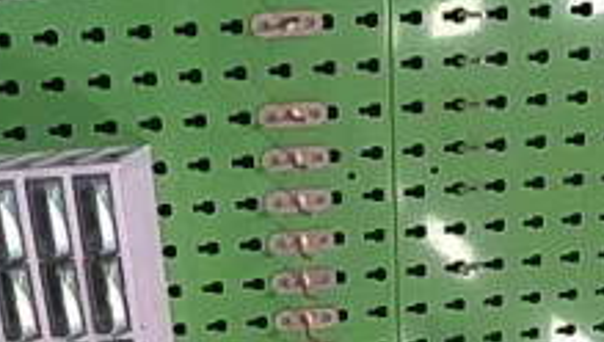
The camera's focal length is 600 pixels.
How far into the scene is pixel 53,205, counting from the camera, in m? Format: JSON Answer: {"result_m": 0.525}
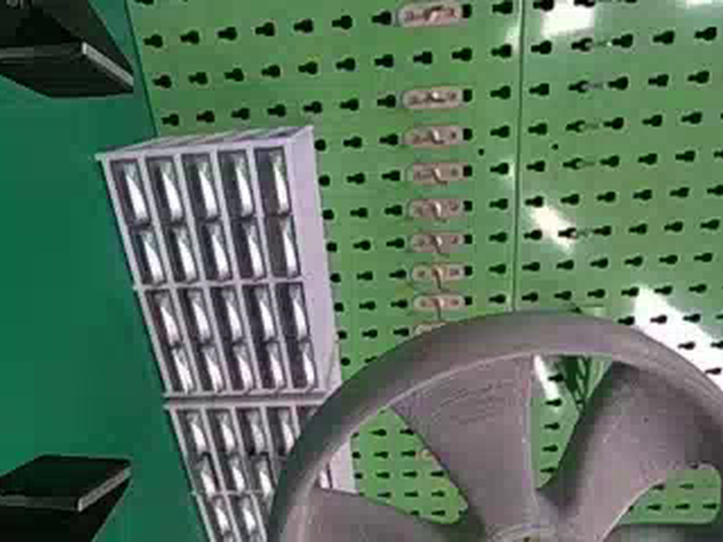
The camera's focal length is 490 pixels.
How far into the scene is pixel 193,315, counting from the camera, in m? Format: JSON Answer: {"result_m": 0.613}
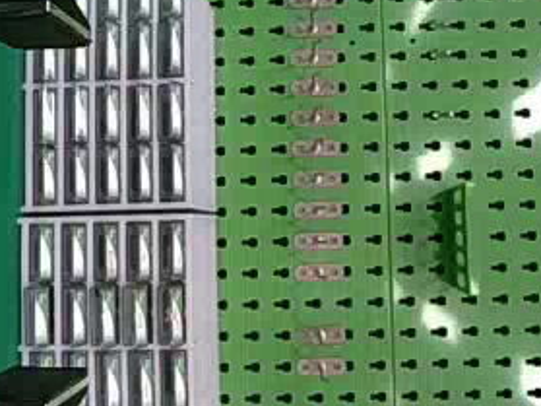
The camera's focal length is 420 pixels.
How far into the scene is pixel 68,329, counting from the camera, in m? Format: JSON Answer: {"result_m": 0.539}
